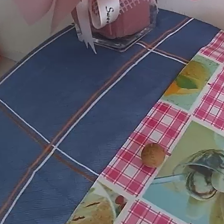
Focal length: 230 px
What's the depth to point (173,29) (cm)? Looks like 40.5 centimetres.
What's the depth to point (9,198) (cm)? Looks like 23.2 centimetres.
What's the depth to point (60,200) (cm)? Looks like 22.2 centimetres.
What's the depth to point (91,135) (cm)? Looks like 27.0 centimetres.
